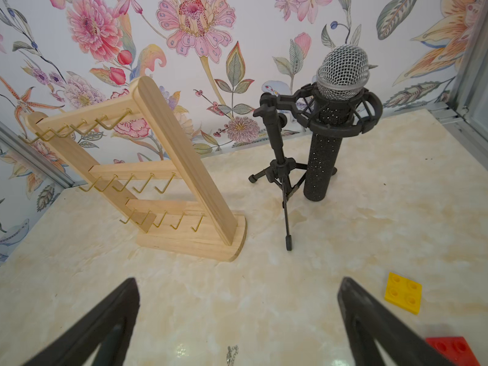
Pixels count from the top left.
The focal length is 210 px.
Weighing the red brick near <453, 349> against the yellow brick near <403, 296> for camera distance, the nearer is the red brick.
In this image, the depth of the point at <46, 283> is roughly 18.2 inches.
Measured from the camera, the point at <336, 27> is 14.8 inches away.
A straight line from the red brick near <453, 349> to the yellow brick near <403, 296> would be 2.0 inches long.
